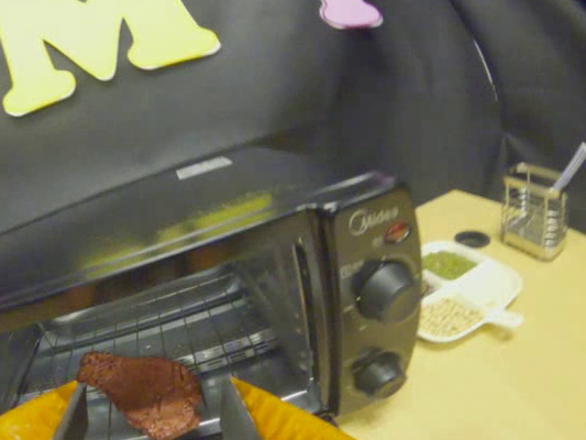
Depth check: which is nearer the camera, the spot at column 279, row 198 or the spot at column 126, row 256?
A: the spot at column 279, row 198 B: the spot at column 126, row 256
B
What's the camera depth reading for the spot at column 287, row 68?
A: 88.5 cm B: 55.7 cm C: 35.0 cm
B
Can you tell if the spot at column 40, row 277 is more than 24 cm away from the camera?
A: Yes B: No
B
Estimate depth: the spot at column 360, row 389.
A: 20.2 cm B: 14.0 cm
A
